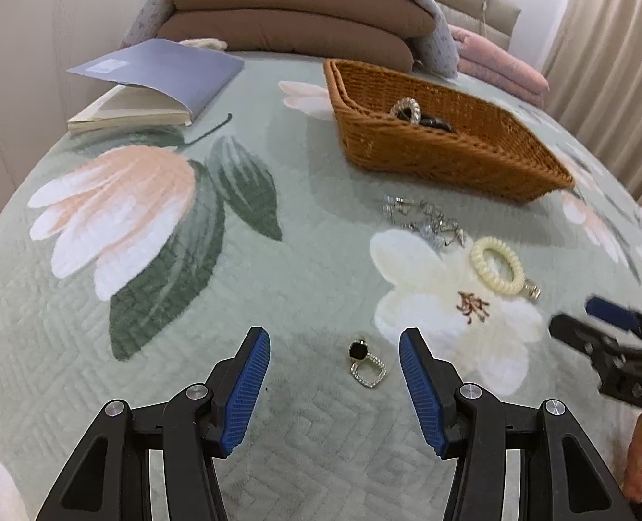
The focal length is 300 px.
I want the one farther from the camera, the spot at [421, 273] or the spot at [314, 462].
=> spot at [421, 273]
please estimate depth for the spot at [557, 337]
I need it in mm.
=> 147
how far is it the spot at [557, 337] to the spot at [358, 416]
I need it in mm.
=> 143
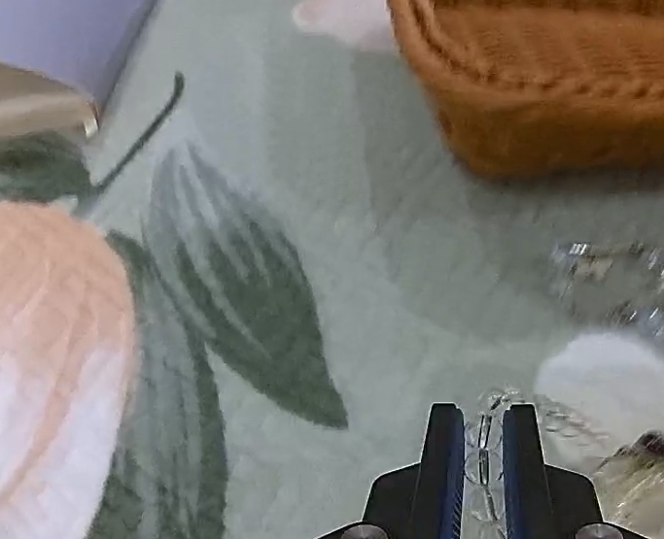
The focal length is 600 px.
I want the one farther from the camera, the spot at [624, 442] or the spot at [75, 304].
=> spot at [75, 304]
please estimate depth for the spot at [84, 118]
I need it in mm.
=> 260
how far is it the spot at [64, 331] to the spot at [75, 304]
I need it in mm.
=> 11
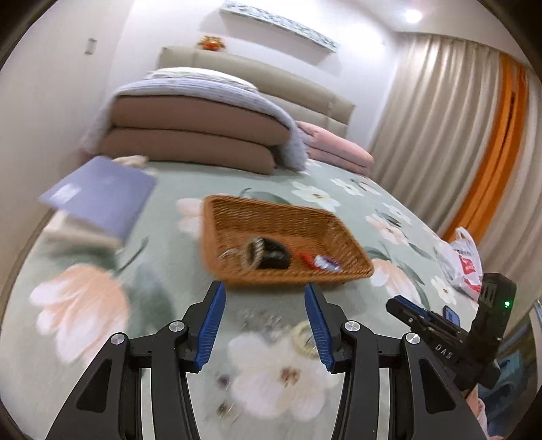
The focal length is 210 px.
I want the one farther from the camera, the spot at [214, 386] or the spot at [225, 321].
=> spot at [225, 321]
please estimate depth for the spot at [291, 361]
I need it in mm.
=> 225
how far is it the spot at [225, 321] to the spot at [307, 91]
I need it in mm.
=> 1966
